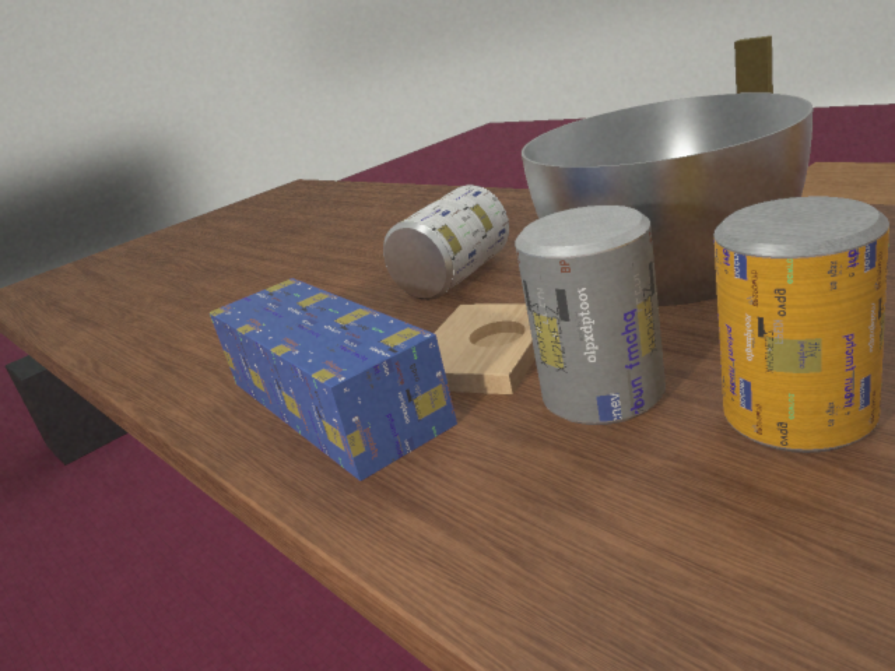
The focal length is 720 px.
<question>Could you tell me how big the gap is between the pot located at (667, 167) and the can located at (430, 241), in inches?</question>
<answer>About 2.2 inches.</answer>
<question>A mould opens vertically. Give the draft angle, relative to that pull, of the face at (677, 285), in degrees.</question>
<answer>About 21°.</answer>
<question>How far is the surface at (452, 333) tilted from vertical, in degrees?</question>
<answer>About 90°.</answer>
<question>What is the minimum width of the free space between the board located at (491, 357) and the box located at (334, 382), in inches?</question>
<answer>About 0.2 inches.</answer>
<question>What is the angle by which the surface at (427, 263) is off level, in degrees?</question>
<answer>About 90°.</answer>
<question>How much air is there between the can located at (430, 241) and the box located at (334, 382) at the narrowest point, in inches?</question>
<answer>About 3.8 inches.</answer>
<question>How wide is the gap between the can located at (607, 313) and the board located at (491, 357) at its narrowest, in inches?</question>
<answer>About 0.8 inches.</answer>
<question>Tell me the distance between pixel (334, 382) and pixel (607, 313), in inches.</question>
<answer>About 5.9 inches.</answer>
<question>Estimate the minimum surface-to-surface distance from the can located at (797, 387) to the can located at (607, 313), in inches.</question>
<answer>About 1.4 inches.</answer>
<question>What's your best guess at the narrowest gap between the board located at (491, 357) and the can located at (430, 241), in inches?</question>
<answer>About 1.7 inches.</answer>
